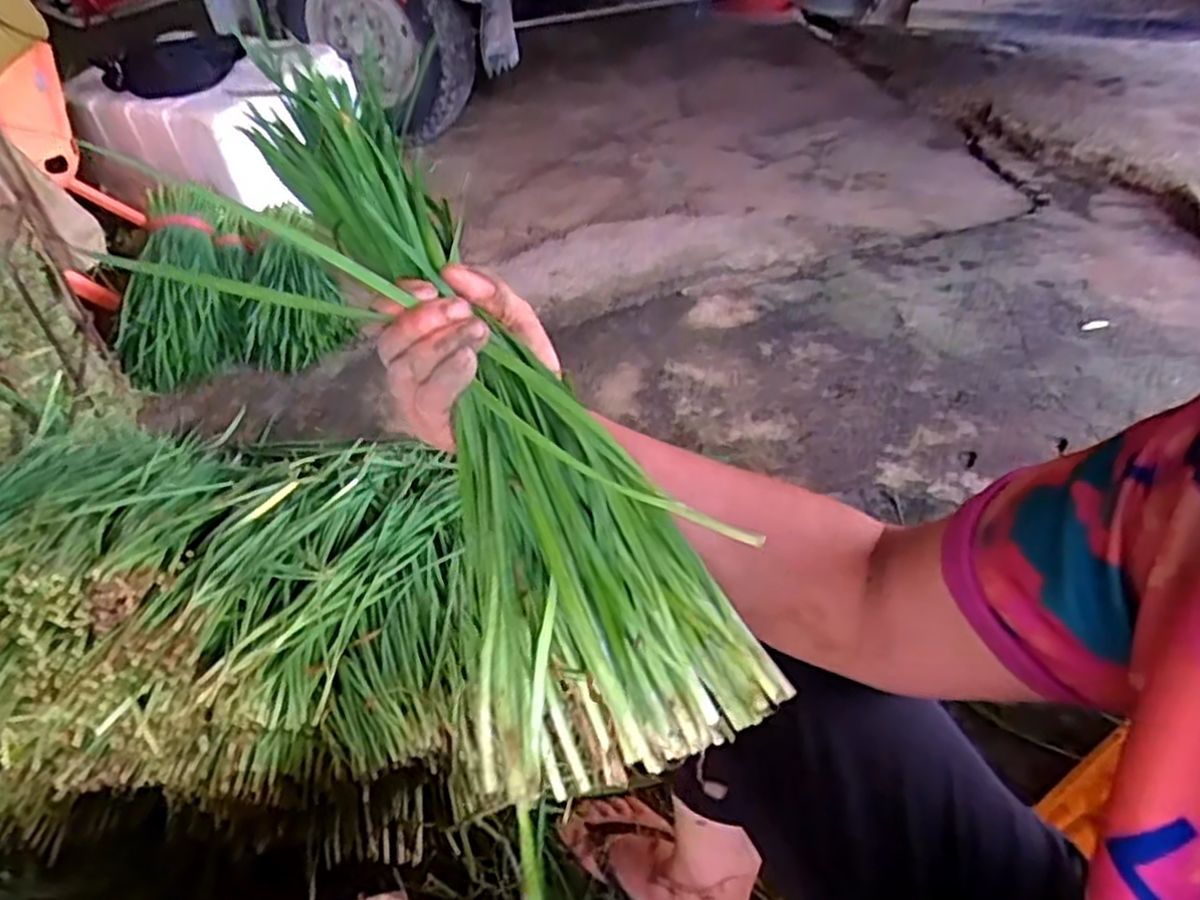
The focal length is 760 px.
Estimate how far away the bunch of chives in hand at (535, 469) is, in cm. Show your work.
Endpoints: (258, 42), (620, 780)
Physical size ≈ 35.9 cm
Size in pixels = √((620 - 258)² + (780 - 42)²) = 822 px
Depth = focal length × physical size / size in pixels = 760 × 35.9 / 822 = 33.2 cm
